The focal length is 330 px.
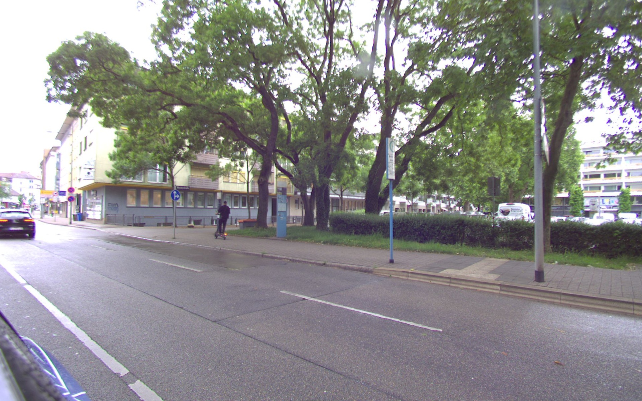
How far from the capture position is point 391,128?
65.3ft

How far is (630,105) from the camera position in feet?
40.3

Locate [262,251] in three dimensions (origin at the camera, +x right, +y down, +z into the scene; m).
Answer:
(-1.99, 1.89, 12.35)

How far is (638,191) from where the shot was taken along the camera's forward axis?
245 ft

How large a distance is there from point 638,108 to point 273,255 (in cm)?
1391

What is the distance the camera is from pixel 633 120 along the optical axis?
11492 mm

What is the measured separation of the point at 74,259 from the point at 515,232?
1482 cm

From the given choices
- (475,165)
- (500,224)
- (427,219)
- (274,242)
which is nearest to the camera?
(500,224)

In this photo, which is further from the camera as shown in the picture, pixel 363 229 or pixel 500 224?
pixel 363 229

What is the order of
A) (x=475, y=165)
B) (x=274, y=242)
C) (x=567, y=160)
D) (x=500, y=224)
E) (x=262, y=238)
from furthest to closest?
1. (x=567, y=160)
2. (x=475, y=165)
3. (x=262, y=238)
4. (x=274, y=242)
5. (x=500, y=224)

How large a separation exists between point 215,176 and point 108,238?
15809mm

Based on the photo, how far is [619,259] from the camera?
9.37 metres

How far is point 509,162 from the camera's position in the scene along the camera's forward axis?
78.8 ft

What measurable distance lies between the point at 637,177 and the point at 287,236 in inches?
3742

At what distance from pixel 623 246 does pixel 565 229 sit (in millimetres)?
1528

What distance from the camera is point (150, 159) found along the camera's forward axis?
25481mm

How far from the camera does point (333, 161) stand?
19025 millimetres

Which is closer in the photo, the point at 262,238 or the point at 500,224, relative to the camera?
the point at 500,224

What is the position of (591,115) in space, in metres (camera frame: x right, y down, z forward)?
(13.16, -3.91, 15.94)

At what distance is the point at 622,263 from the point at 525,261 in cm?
241

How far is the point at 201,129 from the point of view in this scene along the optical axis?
21.8 metres

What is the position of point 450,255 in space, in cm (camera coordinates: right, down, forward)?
(417, 169, 1035)

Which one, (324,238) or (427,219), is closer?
(427,219)
